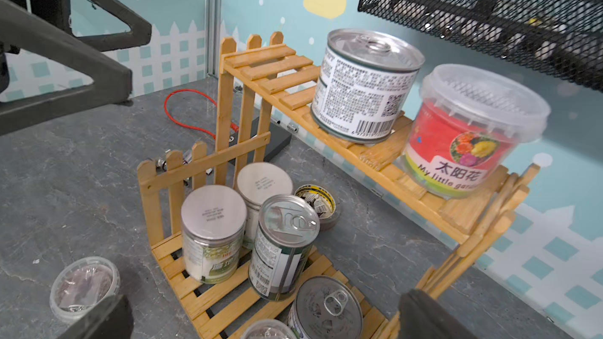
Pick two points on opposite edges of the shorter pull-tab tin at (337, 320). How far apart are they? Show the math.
True span: about 7.9 cm
Opposite edges: (296, 334), (362, 313)
Apparent span = sqrt((362 - 296)^2 + (334 - 313)^2) = 69 px
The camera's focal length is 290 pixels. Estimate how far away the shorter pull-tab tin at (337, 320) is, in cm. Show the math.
Depth = focal length * true span / apparent span = 290 * 7.9 / 69 = 33.2 cm
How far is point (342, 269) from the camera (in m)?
0.47
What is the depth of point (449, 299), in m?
0.46
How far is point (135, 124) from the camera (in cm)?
67.9
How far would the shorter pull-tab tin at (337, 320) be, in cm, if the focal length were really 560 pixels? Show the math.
Depth = focal length * true span / apparent span = 560 * 7.9 / 69 = 64.1 cm
